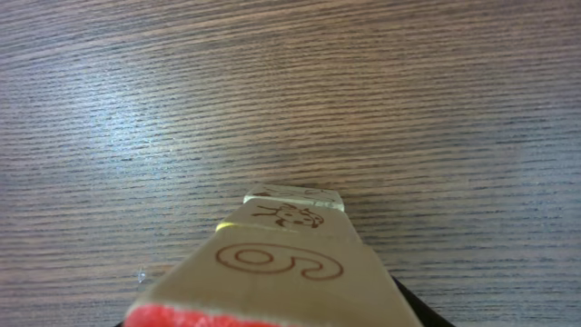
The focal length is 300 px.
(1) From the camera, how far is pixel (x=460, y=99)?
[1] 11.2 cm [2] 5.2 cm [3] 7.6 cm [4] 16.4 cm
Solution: 1
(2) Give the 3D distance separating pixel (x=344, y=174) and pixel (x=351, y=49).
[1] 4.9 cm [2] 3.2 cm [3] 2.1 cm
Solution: 1
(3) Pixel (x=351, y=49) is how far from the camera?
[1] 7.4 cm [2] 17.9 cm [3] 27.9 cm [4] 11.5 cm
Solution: 4
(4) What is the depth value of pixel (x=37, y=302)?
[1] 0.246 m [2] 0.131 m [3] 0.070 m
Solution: 2
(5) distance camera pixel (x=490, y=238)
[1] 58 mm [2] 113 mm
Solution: 2
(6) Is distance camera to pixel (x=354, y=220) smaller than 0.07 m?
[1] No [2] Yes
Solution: 1
